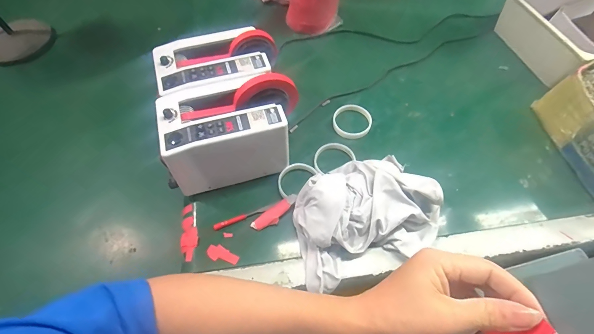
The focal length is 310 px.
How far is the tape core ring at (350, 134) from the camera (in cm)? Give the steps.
Endpoints: (332, 121), (372, 121)
Physical size: about 8.8 cm
Size in pixels = 372 - 332 = 40 px
Distance from the camera = focal length * physical size / size in pixels = 310 * 8.8 / 40 = 68.2 cm
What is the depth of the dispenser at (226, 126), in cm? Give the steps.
Endpoints: (157, 131), (298, 99)
Physical size: about 26.7 cm
Size in pixels = sqrt((298 - 157)^2 + (131 - 99)^2) = 145 px
Distance from the camera = focal length * physical size / size in pixels = 310 * 26.7 / 145 = 57.1 cm
